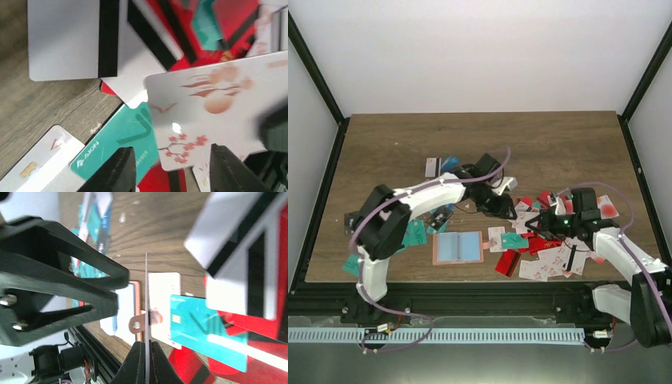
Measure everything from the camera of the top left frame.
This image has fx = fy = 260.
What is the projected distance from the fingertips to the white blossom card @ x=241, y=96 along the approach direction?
19 mm
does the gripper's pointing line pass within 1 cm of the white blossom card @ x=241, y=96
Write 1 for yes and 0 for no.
0
